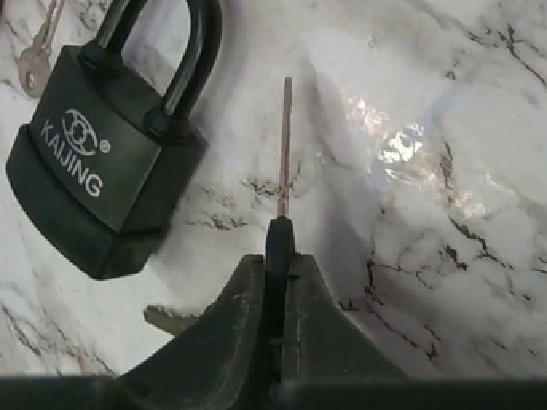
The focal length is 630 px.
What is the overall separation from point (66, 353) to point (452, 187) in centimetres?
16.8

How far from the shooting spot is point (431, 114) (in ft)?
0.463

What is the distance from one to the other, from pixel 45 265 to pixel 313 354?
18.2 centimetres

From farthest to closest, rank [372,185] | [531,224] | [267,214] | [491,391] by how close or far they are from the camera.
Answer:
1. [267,214]
2. [372,185]
3. [531,224]
4. [491,391]

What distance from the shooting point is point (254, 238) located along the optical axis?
0.585 ft

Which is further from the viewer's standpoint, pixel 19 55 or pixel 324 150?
pixel 19 55

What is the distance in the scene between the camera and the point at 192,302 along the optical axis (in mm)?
196

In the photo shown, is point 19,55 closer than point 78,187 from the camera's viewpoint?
No

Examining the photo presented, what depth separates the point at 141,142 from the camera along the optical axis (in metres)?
0.169

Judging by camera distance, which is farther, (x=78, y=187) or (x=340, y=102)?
(x=78, y=187)

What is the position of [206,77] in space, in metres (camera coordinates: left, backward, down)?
(0.018, -0.169, -0.034)

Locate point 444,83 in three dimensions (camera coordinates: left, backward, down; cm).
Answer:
(-3.8, -13.8, -2.7)

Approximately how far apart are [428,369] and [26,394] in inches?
5.02

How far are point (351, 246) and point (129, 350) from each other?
0.099 metres

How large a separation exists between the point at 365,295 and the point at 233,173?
0.052 metres

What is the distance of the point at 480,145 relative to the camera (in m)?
0.135

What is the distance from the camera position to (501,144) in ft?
0.433

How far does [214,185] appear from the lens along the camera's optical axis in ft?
0.607

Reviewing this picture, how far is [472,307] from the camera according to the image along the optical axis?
14.0 centimetres

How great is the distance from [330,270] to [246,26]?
70 millimetres

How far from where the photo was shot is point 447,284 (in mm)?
143

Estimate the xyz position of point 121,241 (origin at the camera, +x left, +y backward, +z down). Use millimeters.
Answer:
(43, -180, 10)

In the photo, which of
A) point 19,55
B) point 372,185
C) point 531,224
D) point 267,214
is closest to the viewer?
point 531,224
